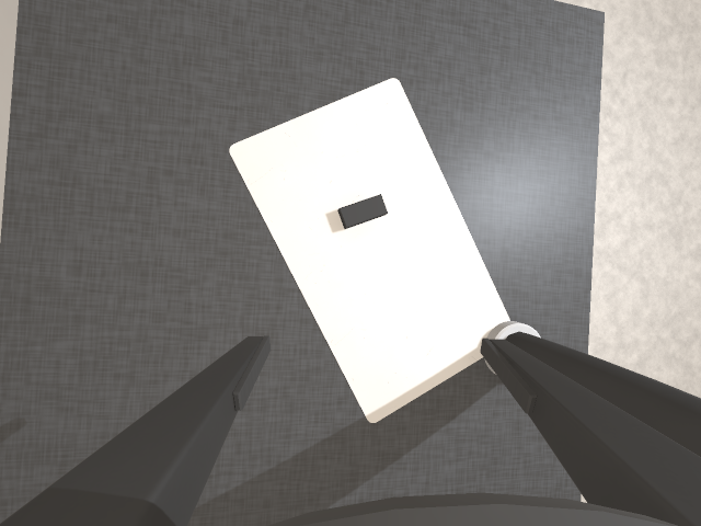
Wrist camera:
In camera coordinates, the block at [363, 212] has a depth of 0.380 meters.
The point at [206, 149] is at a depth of 0.368 meters.
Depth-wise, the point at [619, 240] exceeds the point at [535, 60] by 1.004 meters.
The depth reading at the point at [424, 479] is 0.412 meters.
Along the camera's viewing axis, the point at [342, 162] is 0.394 meters out.
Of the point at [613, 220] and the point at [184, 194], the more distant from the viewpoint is the point at [613, 220].
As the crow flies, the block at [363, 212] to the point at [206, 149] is 0.225 meters.
